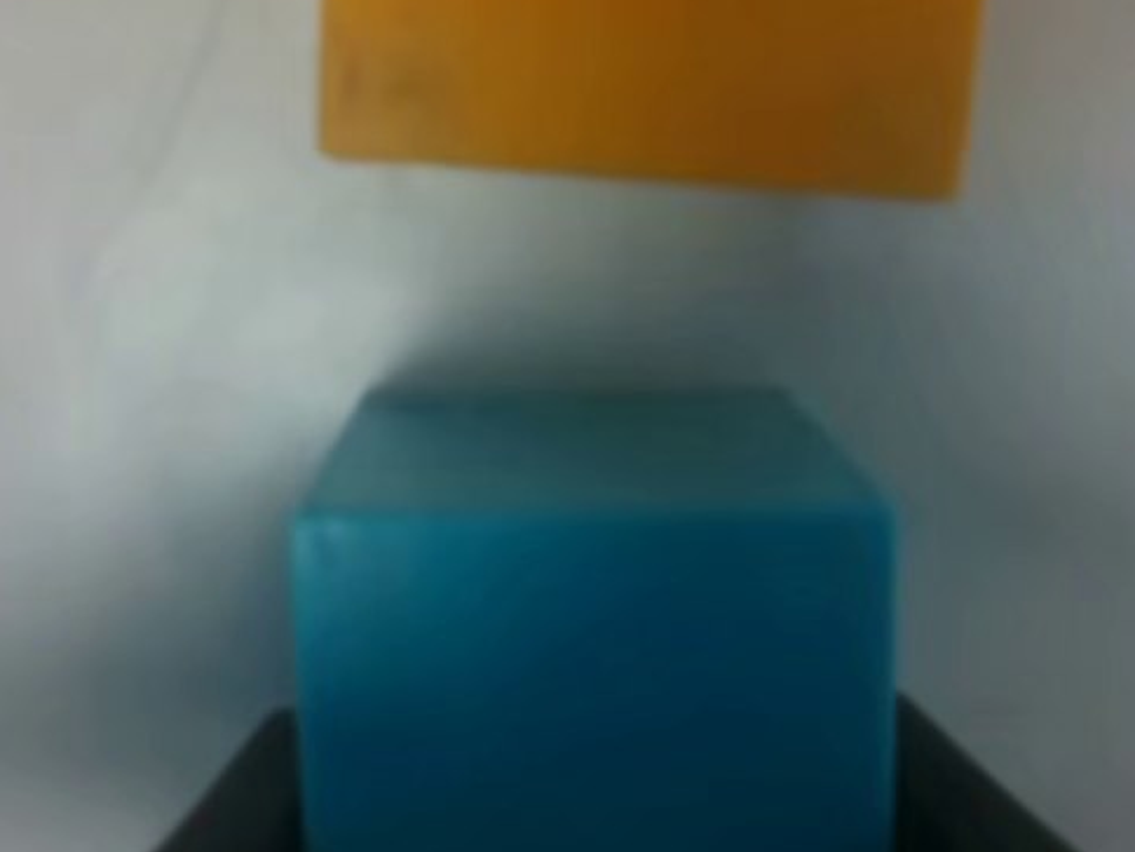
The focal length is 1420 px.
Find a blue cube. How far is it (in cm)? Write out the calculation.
Pixel: (592, 651)
Opposite edges: (296, 681), (894, 681)
Apparent size = 894 - 296 = 598 px
Physical size ≈ 4.0 cm
Distance from the camera = focal length * physical size / apparent size = 1420 * 4.0 / 598 = 9.5 cm
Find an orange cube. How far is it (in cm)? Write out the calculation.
Pixel: (660, 15)
Opposite edges: (321, 13), (978, 25)
Apparent size = sqrt((978 - 321)^2 + (25 - 13)^2) = 657 px
Physical size ≈ 4.5 cm
Distance from the camera = focal length * physical size / apparent size = 1420 * 4.5 / 657 = 9.7 cm
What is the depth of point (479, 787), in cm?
9.6
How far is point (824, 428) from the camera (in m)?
0.114
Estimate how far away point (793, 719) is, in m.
0.096
